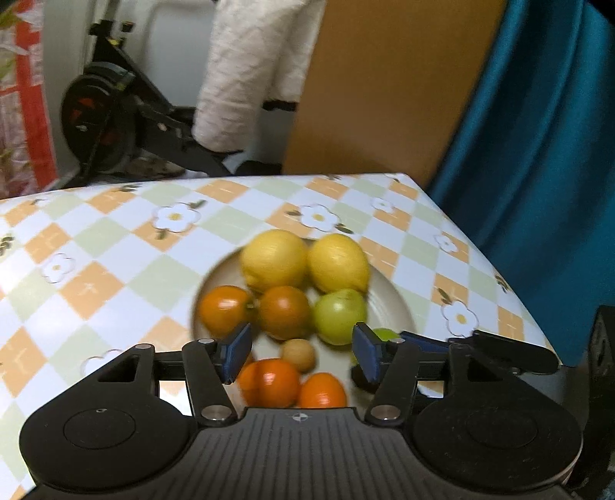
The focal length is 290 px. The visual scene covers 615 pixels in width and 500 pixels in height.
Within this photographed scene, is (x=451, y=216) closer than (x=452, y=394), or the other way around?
(x=452, y=394)

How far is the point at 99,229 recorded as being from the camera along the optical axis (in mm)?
278

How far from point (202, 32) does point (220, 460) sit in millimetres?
1312

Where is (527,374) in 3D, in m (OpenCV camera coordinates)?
(0.160, 0.080, 0.145)

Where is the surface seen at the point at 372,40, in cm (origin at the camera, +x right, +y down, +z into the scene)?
(12.6, -39.1, 38.9)

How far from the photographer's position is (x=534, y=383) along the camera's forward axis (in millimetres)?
135

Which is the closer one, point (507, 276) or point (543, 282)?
point (543, 282)

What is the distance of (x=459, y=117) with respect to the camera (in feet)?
1.512

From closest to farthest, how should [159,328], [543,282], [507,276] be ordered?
[159,328]
[543,282]
[507,276]

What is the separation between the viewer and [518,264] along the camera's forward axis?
43.9 centimetres

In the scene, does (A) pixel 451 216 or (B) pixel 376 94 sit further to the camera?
(A) pixel 451 216

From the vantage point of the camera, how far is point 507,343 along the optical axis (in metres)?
0.180

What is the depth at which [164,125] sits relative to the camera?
2.231 feet

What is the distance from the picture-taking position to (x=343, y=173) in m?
0.598

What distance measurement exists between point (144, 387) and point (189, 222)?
0.278 m

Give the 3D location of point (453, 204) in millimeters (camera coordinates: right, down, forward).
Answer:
(336, -125, 565)

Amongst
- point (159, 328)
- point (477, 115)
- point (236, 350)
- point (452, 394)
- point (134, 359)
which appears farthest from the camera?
point (477, 115)

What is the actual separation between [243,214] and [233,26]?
1.745 ft

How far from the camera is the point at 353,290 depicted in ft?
0.758

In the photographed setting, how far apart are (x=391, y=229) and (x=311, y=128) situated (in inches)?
11.15

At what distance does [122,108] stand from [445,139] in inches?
41.15

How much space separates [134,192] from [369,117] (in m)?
0.436

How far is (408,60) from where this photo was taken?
40.4 cm
